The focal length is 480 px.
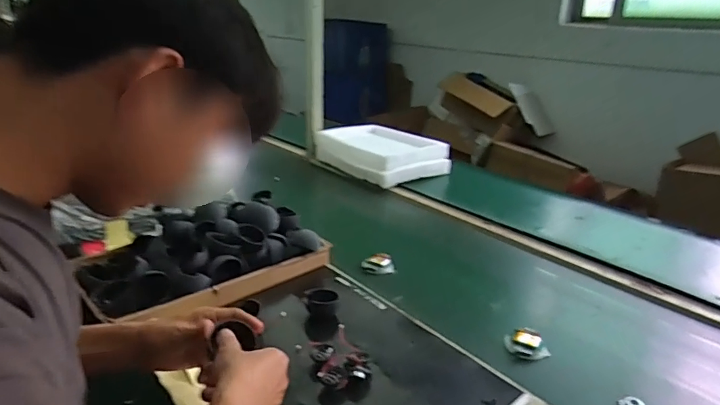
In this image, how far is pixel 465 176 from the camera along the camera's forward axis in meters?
1.61

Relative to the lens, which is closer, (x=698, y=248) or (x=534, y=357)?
(x=534, y=357)

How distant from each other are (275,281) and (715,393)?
0.71m

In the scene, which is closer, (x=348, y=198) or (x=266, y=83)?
(x=266, y=83)

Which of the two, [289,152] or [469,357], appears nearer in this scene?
[469,357]

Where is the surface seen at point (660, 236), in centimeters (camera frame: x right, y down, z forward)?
(71.2, 7.9, 114.0)

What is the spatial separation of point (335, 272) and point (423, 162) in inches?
27.11

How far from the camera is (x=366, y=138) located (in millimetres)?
1694

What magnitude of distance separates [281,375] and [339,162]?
1.14 metres

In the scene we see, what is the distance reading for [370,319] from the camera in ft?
2.71

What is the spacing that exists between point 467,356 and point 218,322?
14.67 inches

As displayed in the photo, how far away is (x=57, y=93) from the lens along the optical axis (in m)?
0.39

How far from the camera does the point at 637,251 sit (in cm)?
119.6

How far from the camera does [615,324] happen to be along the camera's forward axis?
84.5cm

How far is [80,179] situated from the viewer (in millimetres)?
427

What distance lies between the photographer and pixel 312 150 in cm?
174.8

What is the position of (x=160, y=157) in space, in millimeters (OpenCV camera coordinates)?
(-184, -41, 443)

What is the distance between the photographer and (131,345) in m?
0.61

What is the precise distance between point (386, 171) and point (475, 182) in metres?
0.33

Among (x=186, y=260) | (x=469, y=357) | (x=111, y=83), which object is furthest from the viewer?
(x=186, y=260)

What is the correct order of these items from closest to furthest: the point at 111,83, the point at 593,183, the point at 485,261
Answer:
the point at 111,83
the point at 485,261
the point at 593,183

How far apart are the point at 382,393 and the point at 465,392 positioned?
115 millimetres

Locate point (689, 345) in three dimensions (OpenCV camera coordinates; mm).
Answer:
(535, 233, 782)
